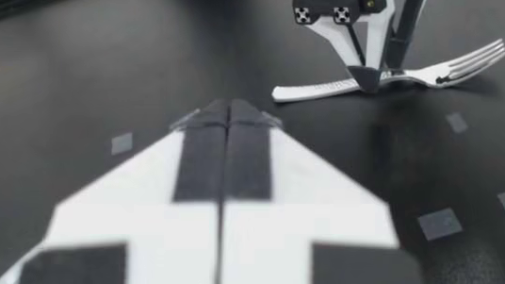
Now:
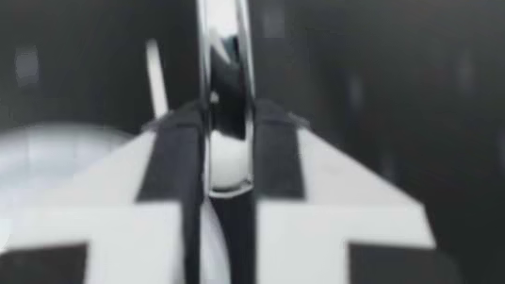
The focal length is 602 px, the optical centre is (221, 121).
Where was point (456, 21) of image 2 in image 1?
out of view
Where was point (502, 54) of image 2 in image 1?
out of view
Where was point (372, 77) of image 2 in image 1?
[474, 112]
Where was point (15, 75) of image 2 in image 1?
[111, 157]
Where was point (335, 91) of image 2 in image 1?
[434, 129]
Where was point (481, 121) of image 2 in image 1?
out of view
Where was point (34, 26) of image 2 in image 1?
[130, 117]
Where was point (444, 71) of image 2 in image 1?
out of view
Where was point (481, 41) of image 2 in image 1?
out of view
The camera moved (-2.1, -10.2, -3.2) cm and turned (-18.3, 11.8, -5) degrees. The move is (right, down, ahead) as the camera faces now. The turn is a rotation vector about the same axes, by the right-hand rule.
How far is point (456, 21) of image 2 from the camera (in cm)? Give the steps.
In image 1: out of view, so can't triangulate
Estimated depth ≈ 50.2 cm
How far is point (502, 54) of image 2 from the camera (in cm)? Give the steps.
In image 1: out of view, so can't triangulate
Estimated depth ≈ 48.3 cm
